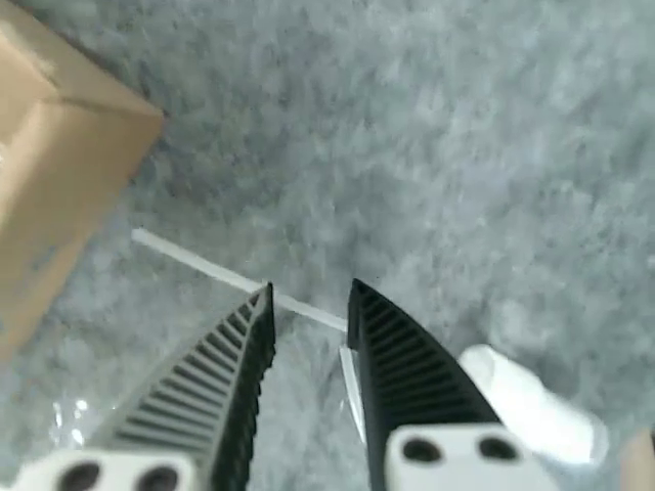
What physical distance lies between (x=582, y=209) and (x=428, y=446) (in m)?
0.082

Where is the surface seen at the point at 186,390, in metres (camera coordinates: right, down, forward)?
(-0.027, 0.028, 0.091)

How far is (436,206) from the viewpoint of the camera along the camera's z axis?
0.408 ft

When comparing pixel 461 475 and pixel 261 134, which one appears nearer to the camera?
pixel 461 475

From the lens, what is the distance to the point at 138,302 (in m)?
0.134

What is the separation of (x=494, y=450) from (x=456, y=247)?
0.205 feet

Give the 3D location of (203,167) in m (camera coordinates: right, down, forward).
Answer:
(-0.033, -0.022, 0.124)

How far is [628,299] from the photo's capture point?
5.09 inches

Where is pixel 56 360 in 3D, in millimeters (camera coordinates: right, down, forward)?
(-82, 34, 141)

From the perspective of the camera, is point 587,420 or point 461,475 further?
point 587,420

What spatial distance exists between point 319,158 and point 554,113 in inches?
2.38

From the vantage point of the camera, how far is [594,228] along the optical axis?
12.4 centimetres

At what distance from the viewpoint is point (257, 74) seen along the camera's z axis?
117mm

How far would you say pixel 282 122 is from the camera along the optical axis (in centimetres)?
12.0

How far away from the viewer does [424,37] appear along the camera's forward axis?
11.4cm

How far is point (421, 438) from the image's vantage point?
0.076 m

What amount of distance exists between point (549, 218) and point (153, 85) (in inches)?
4.31

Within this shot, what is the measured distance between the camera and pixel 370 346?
0.341 ft

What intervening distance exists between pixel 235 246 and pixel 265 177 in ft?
0.069

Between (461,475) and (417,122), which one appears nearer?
(461,475)
